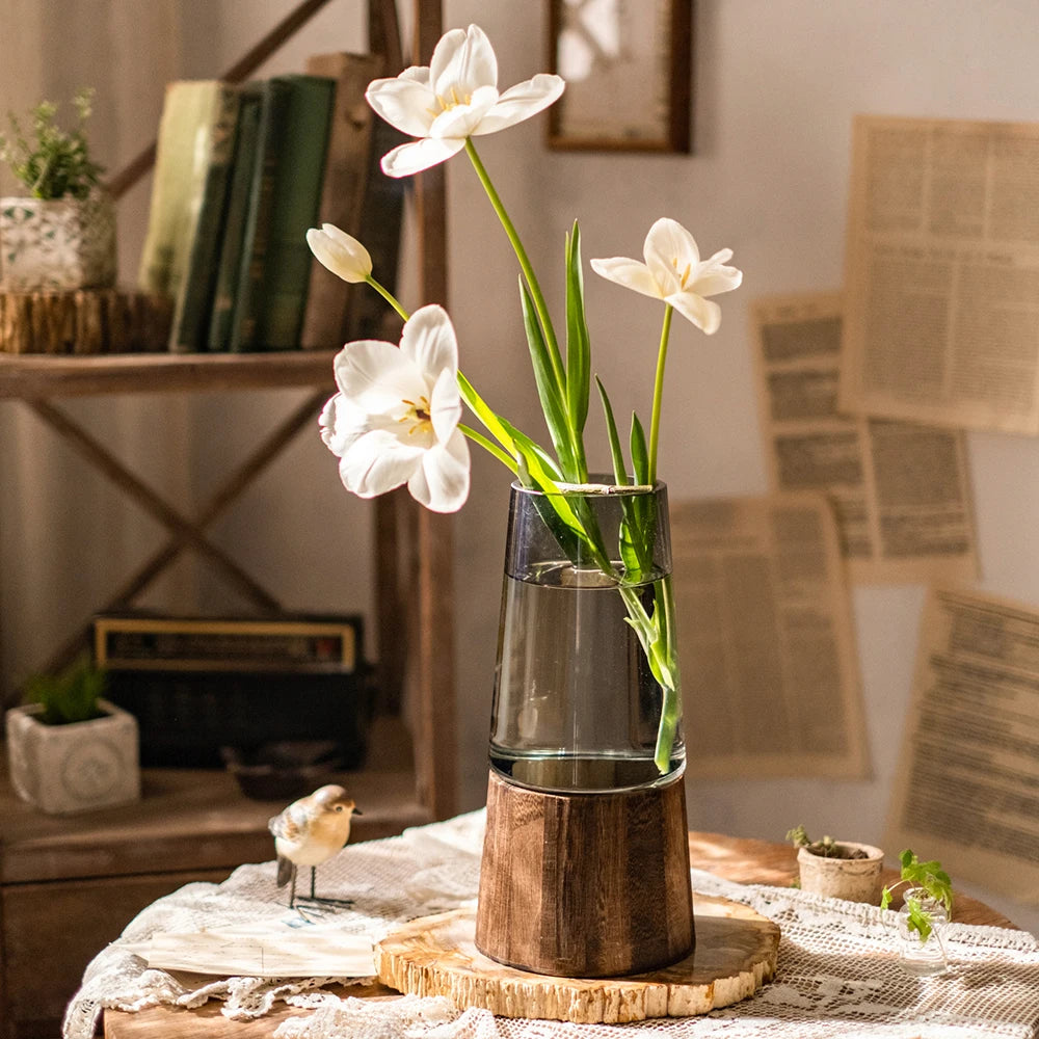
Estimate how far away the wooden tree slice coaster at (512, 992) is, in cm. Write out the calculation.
Edge pixels: (377, 975), (778, 954)
Real span ≈ 26.6 cm
Apparent span = √((778 - 377)² + (975 - 954)²) = 402 px
Focal length ≈ 2640 px
Depth = focal length · real span / apparent span = 2640 · 26.6 / 402 = 174.7 cm
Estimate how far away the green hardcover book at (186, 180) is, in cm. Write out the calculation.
Edge pixels: (211, 79), (176, 307)
Real span ≈ 19.5 cm
Apparent span = √((211 - 176)² + (307 - 79)²) = 231 px
Depth = focal length · real span / apparent span = 2640 · 19.5 / 231 = 222.9 cm
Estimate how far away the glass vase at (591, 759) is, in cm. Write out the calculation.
Edge pixels: (541, 497), (513, 967)
Real span ≈ 31.0 cm
Apparent span = √((541 - 513)² + (967 - 497)²) = 471 px
Depth = focal length · real span / apparent span = 2640 · 31.0 / 471 = 173.8 cm
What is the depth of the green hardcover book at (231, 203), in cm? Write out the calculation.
Edge pixels: (252, 88), (218, 352)
Real span ≈ 22.0 cm
Apparent span = √((252 - 218)² + (352 - 88)²) = 266 px
Depth = focal length · real span / apparent span = 2640 · 22.0 / 266 = 218.3 cm
